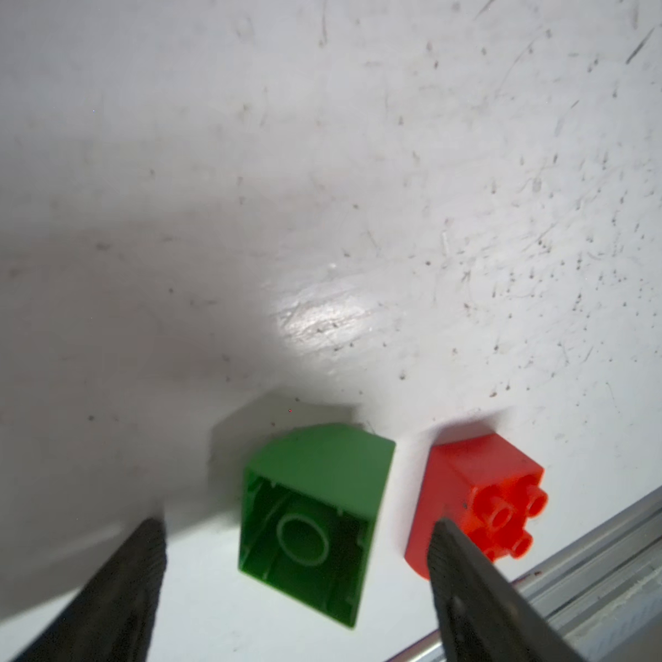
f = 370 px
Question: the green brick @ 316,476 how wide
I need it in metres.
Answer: 0.031 metres

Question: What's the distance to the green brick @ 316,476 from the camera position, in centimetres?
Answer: 8.5 centimetres

